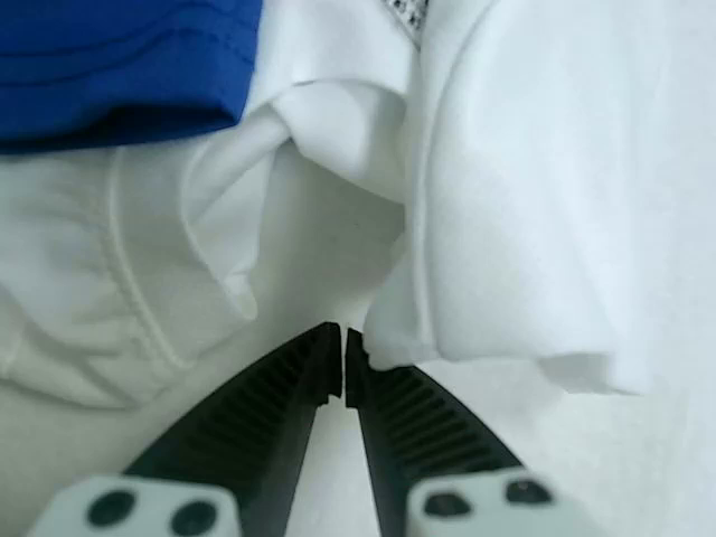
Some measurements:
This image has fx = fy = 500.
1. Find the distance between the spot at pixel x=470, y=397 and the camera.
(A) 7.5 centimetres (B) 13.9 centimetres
B
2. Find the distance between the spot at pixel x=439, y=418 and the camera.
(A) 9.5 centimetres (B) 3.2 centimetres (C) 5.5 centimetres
A
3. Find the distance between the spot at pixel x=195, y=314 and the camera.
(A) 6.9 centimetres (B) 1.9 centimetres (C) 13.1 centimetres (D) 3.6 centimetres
C
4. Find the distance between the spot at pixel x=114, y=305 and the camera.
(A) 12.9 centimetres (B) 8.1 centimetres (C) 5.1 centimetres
A
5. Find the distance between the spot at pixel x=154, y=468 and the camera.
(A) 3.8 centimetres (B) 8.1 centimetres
B
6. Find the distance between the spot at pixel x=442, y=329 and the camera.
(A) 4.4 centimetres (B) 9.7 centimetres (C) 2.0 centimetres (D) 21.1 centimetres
B
